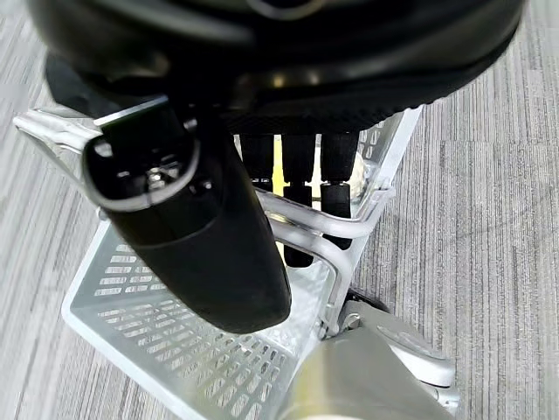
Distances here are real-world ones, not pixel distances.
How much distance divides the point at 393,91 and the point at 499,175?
0.716m

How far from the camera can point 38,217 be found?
78.6 cm

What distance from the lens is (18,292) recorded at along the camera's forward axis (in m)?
0.741

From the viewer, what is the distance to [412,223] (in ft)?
1.950

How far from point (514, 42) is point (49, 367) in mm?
1442

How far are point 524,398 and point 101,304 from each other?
743 millimetres

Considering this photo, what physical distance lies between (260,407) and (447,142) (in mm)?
662

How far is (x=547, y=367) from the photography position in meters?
0.498

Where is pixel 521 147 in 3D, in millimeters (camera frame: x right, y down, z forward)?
(550, -160, 595)

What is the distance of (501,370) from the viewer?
0.510 meters

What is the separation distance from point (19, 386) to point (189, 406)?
0.805m

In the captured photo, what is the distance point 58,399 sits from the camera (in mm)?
651

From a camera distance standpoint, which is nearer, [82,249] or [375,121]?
[375,121]

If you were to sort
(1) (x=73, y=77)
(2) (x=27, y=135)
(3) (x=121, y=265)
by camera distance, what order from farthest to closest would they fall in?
(3) (x=121, y=265)
(2) (x=27, y=135)
(1) (x=73, y=77)

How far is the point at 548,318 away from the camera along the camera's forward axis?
516mm

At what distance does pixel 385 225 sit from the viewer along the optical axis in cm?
60.3

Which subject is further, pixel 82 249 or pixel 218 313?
pixel 82 249

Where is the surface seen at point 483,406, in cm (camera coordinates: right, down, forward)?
(39.5, 36.2, 50.2)

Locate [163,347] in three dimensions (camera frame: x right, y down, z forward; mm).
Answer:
(-119, 134, 275)

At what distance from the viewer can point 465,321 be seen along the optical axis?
0.539 metres

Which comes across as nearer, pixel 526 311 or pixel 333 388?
pixel 333 388

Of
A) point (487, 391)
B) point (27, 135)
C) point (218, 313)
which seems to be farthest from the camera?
point (487, 391)

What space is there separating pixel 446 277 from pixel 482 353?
0.511 ft
